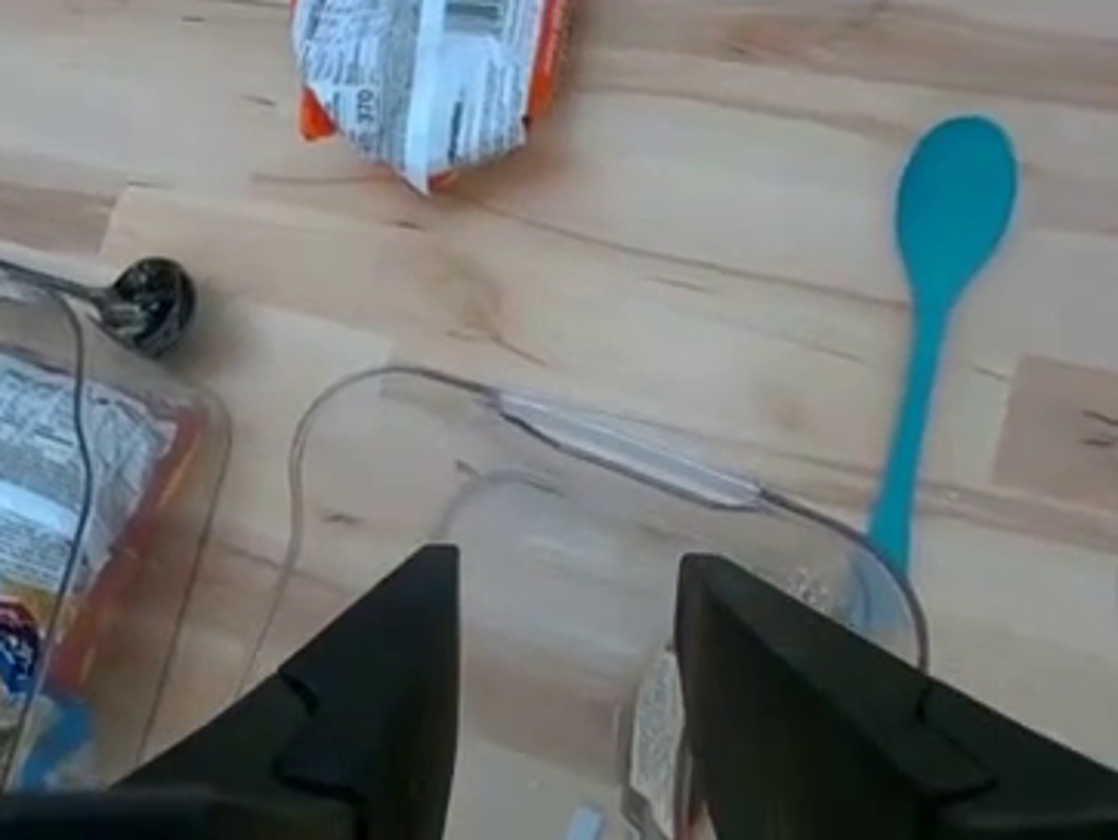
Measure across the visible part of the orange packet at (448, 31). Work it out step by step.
Actual size: about 10.4 cm
Edge pixels: (296, 17), (563, 43)
Size in pixels = sqrt((563 - 296)^2 + (43 - 17)^2) = 268 px
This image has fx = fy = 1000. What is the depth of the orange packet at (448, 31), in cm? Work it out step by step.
Depth = focal length * actual size / size in pixels = 1000 * 10.4 / 268 = 38.8 cm
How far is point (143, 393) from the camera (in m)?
0.40
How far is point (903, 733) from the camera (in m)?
0.07
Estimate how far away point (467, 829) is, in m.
0.35
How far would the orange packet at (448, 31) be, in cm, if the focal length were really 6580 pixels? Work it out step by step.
Depth = focal length * actual size / size in pixels = 6580 * 10.4 / 268 = 255.3 cm
